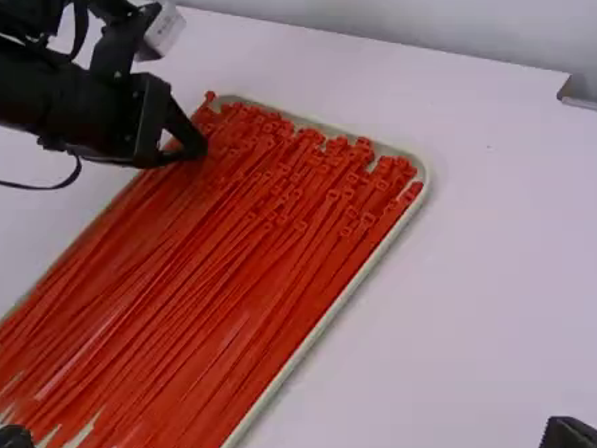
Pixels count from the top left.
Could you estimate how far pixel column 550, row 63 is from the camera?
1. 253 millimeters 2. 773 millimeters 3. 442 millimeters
3
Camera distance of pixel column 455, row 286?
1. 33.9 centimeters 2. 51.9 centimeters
1
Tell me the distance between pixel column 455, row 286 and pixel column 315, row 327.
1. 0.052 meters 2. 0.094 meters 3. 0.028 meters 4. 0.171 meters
2
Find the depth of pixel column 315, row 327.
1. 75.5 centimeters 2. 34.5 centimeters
2
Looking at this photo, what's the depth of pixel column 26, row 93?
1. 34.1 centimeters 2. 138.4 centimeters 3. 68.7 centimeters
1
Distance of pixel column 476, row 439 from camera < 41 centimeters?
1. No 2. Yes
2
